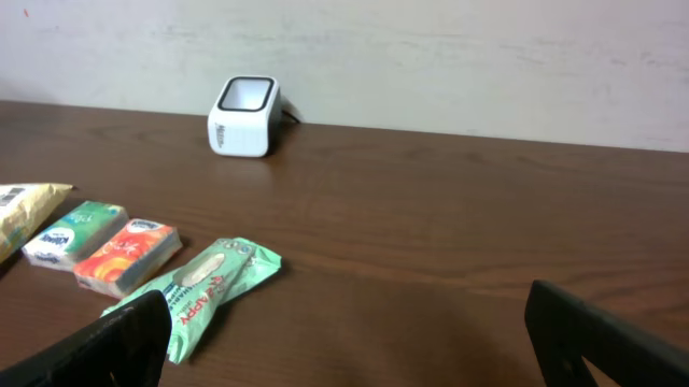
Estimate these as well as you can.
Along the image's vertical axis, the mint-green packet is displaced from the scanner in this direction: down.
Along the camera's depth axis, the scanner relative to the mint-green packet is farther.
To bring the mint-green packet to the horizontal middle of the image, push it to the right.
